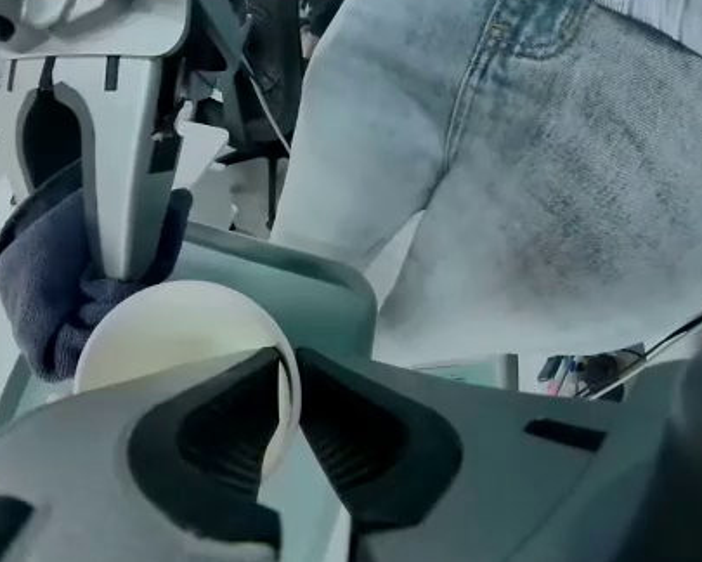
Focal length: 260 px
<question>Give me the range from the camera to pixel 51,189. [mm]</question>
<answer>58mm</answer>
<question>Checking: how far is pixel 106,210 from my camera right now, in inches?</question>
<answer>2.6in</answer>
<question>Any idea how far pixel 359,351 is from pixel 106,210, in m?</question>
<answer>0.168m</answer>
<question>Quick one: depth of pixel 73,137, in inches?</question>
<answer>2.5in</answer>
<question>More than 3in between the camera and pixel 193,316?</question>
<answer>Yes</answer>
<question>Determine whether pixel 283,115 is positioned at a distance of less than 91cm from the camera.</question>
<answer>Yes</answer>
